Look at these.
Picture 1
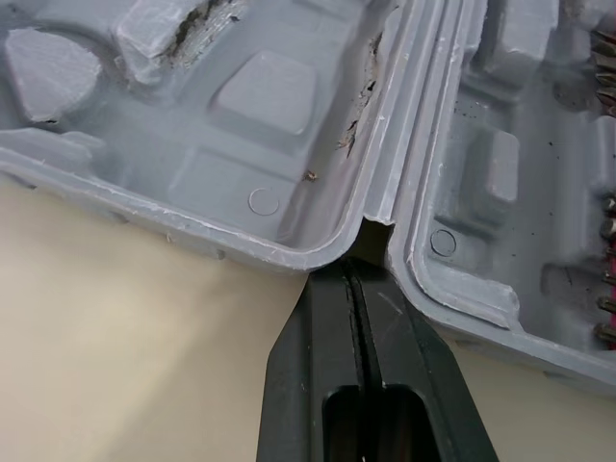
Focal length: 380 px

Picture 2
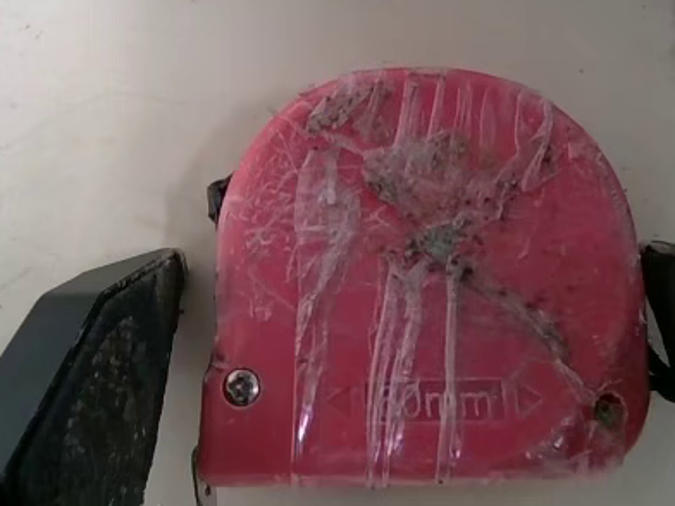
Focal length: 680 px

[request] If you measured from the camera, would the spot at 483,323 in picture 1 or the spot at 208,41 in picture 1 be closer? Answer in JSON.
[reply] {"result": "spot at 483,323 in picture 1"}
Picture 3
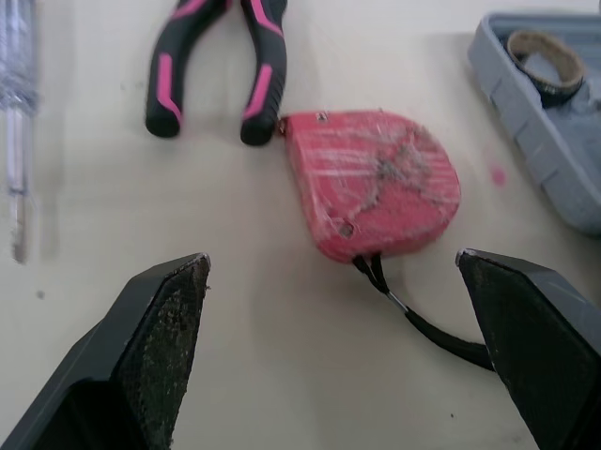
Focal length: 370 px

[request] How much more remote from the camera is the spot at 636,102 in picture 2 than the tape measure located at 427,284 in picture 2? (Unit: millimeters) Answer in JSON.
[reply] {"result_mm": 25}
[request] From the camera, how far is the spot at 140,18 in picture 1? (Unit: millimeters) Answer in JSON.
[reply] {"result_mm": 104}
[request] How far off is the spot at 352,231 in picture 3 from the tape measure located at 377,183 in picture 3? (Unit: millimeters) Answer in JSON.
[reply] {"result_mm": 20}
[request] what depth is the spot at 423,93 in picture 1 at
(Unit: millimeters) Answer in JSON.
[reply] {"result_mm": 97}
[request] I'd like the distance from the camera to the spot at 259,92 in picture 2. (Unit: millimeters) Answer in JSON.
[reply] {"result_mm": 107}
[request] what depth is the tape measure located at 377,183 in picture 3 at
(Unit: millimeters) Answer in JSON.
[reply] {"result_mm": 121}
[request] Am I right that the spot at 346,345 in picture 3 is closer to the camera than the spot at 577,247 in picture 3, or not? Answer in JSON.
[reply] {"result": true}
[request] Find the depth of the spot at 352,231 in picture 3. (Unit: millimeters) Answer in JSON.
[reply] {"result_mm": 112}
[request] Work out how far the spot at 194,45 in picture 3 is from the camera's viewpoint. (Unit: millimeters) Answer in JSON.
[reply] {"result_mm": 156}
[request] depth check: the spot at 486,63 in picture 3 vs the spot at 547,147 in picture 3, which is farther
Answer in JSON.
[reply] {"result": "spot at 486,63 in picture 3"}
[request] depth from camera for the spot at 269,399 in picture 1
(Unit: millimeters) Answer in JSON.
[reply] {"result_mm": 57}
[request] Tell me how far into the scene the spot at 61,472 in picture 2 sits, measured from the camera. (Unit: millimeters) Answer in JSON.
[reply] {"result_mm": 64}
